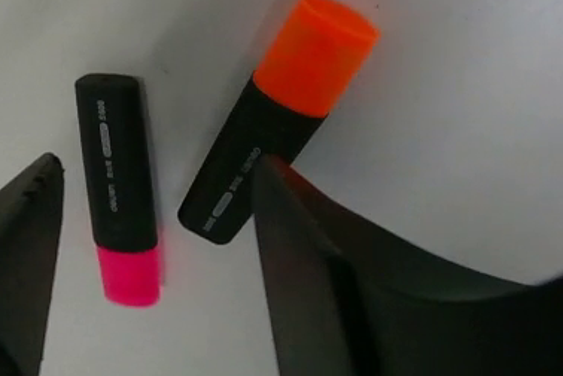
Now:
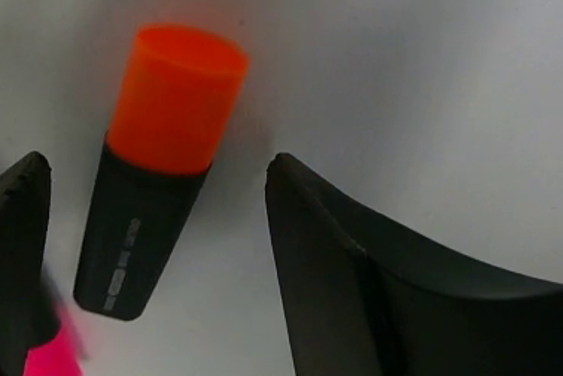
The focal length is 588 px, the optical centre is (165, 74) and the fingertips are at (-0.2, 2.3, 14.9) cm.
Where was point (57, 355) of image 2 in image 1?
[149, 266]
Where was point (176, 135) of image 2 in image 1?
[312, 80]
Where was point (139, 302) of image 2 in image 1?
[233, 228]
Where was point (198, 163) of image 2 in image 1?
[322, 108]
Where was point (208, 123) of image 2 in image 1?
[337, 78]
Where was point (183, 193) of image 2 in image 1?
[303, 131]
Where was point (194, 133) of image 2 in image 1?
[324, 83]
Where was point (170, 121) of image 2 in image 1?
[311, 68]
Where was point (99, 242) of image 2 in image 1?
[217, 166]
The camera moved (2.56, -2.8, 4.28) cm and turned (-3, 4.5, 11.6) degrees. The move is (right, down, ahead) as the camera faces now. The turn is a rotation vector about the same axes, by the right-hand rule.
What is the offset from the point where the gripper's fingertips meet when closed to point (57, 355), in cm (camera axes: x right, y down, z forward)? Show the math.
Same point in image 1: (149, 266)
Lens distortion: small
With the camera's turn undone = (149, 266) rotated by (3, -4.5, -11.6) degrees = (139, 237)
Disparity in y = 237 - 355 = -118 px
Pixels from centre = 237 - 74 = 163 px
Depth = (focal length * move down - pixels from centre * move ahead) / disparity = (588 * (-2.8) - 163 * 4.28) / (-118) = (-1646.4 - 697.64) / (-118) = -2344.04 / (-118) = 19.9 cm
Right of the camera = (x - centre x) * depth / focal length = (57 - 165) * 19.9 / 588 = -3.7 cm
Down from the camera = (y - centre y) * depth / focal length = (355 - 74) * 19.9 / 588 = 9.5 cm
Offset = (right, down, depth) - fingertips = (-3.7, 9.5, 19.9) - (-0.2, 2.3, 14.9) = (-3.5, 7.2, 5.0) cm
Would the fingertips close on that exact spot? no
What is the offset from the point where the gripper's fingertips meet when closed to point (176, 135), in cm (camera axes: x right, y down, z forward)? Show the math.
Same point in image 1: (312, 80)
Lens distortion: small
With the camera's turn undone = (312, 80) rotated by (3, -4.5, -11.6) degrees = (259, 25)
Disparity in y = 25 - 135 = -110 px
Pixels from centre = 25 - 74 = -49 px
Depth = (focal length * move down - pixels from centre * move ahead) / disparity = (588 * (-2.8) - (-49) * 4.28) / (-110) = (-1646.4 - (-209.72)) / (-110) = -1436.68 / (-110) = 13.1 cm
Right of the camera = (x - centre x) * depth / focal length = (176 - 165) * 13.1 / 588 = 0.2 cm
Down from the camera = (y - centre y) * depth / focal length = (135 - 74) * 13.1 / 588 = 1.4 cm
Offset = (right, down, depth) - fingertips = (0.2, 1.4, 13.1) - (-0.2, 2.3, 14.9) = (0.4, -0.9, -1.8) cm
Would the fingertips close on that exact spot? no
